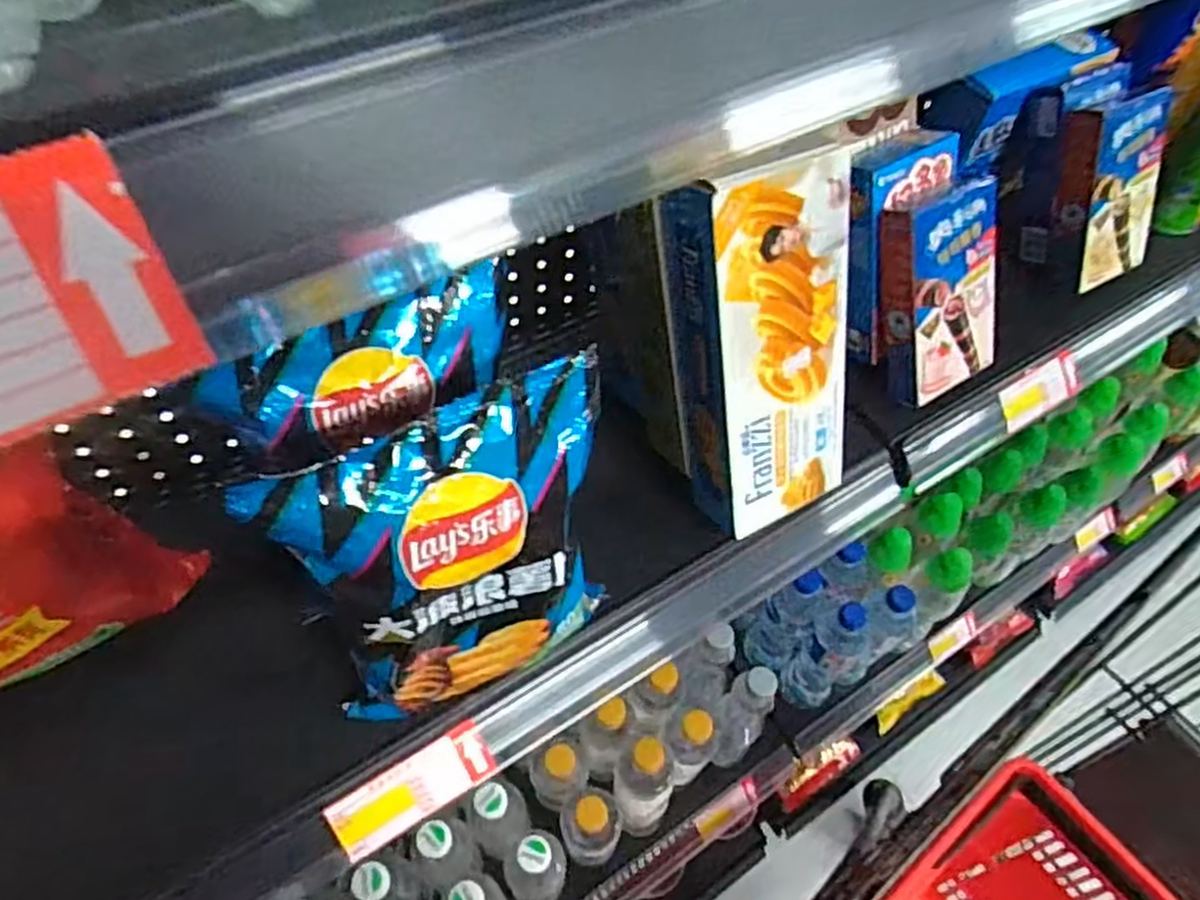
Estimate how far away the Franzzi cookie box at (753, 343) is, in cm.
47.9
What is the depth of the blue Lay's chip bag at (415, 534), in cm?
39.5
